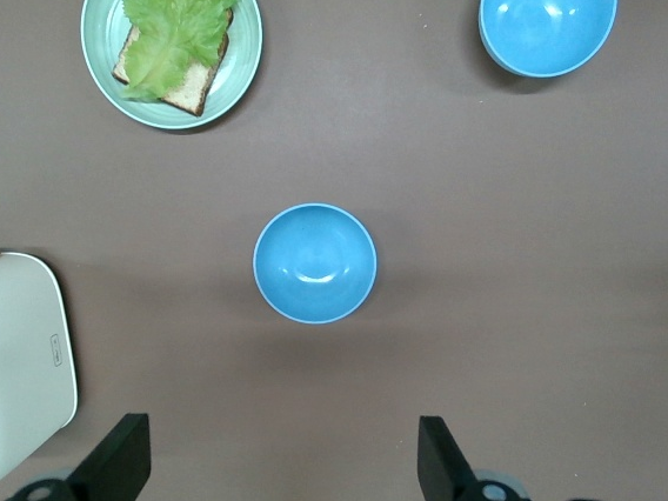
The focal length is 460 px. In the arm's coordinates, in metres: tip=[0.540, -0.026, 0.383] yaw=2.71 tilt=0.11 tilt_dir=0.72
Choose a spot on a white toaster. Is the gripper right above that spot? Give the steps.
White toaster: pixel (4, 374)
Spot straight below the gripper: (320, 246)
Error right in the image ≈ -0.316 m
Error up in the image ≈ -0.106 m
Image right, in the arm's axes = (cos(yaw), sin(yaw)) = (cos(2.71), sin(2.71)) = (-0.908, 0.418)
Image up, in the arm's axes = (-sin(yaw), cos(yaw)) = (-0.418, -0.908)
Move = error right * image right + error up * image up = -0.316 * (-0.908, 0.418) + (-0.106) * (-0.418, -0.908) = (0.331, -0.036) m
Goal = tip + move = (0.540, -0.026) + (0.331, -0.036) = (0.871, -0.062) m
Distance to move = sqrt(0.331^2 + (-0.036)^2) = 0.333 m
Lined up (within 0.02 m)? 0.333 >= 0.02, so no
